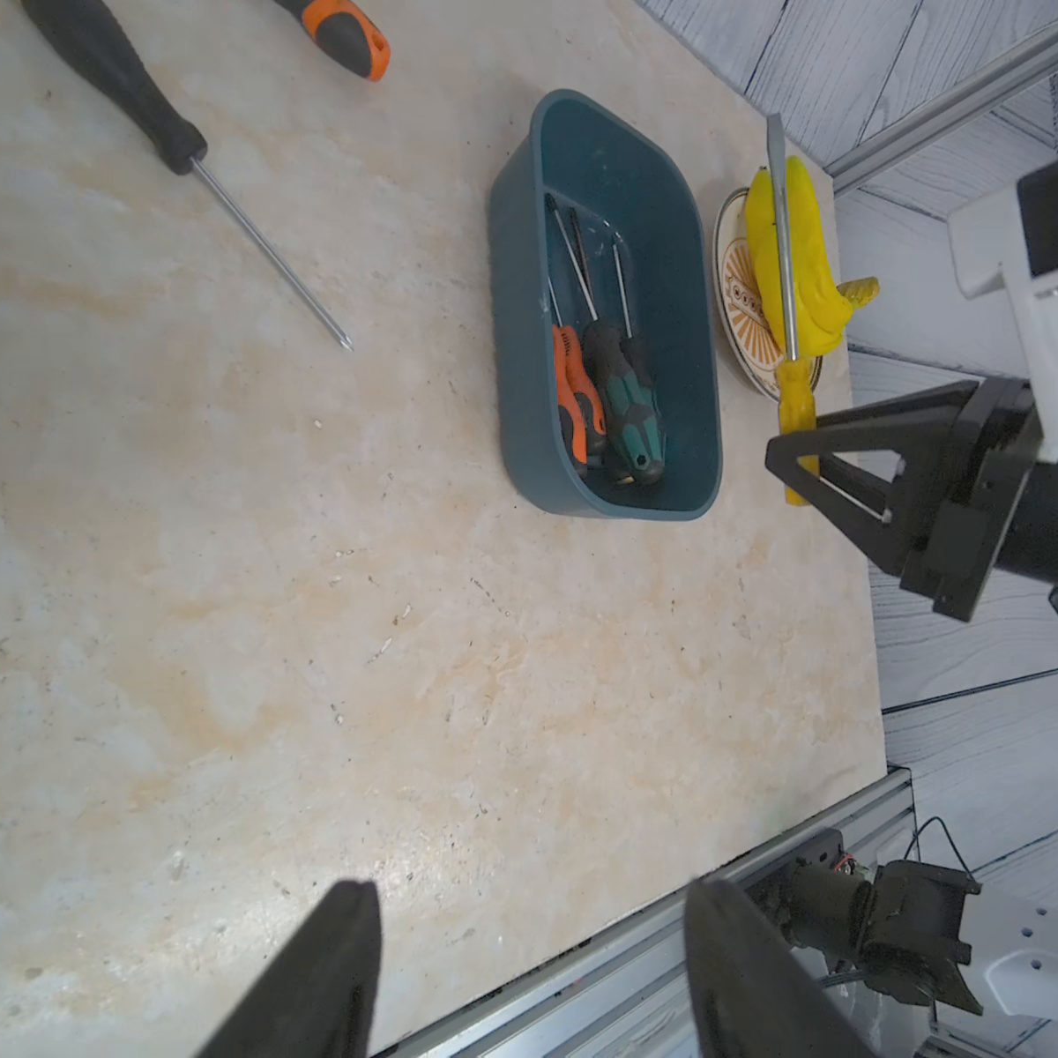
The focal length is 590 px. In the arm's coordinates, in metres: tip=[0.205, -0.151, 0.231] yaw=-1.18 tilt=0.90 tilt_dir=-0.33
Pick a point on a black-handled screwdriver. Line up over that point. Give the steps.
Black-handled screwdriver: at (86, 38)
Where the gripper would land: (200, 745)
Gap right in the image ≈ -0.067 m
Gap up in the image ≈ 0.272 m
Image right, in the arm's axes = (cos(yaw), sin(yaw)) = (cos(-1.18), sin(-1.18)) = (0.381, -0.925)
Image up, in the arm's axes = (-sin(yaw), cos(yaw)) = (0.925, 0.381)
Move = gap right × image right + gap up × image up = -0.067 × (0.381, -0.925) + 0.272 × (0.925, 0.381) = (0.226, 0.166) m
Goal = tip + move = (0.205, -0.151) + (0.226, 0.166) = (0.431, 0.015) m
Distance to move = √(0.226² + 0.166²) = 0.280 m
Already lined up (within 0.02 m)? 0.280 ≥ 0.02, so no
